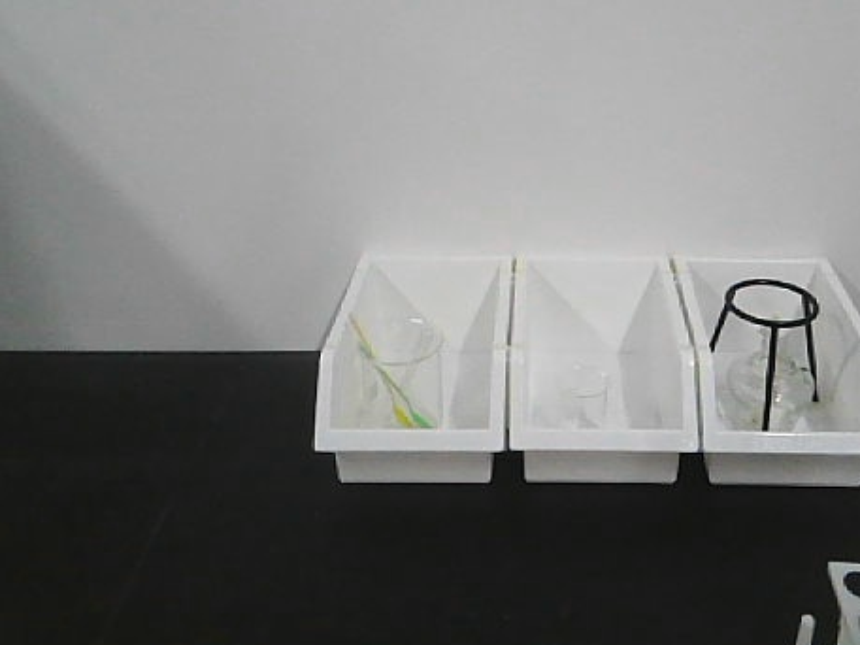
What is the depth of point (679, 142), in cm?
88.8
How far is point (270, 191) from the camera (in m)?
0.907
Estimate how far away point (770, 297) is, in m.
0.936
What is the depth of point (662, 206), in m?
0.917
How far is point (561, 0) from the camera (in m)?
0.833
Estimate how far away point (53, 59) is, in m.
0.857
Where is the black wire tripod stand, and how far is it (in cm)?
(728, 308), 92.7 cm
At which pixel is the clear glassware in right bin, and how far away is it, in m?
(766, 383), 0.855 m
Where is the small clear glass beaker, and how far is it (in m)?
(581, 385), 0.904 m
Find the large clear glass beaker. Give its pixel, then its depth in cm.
(398, 359), 96.0 cm
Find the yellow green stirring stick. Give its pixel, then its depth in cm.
(406, 412), 86.6 cm
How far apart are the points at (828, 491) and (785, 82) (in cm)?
36.9
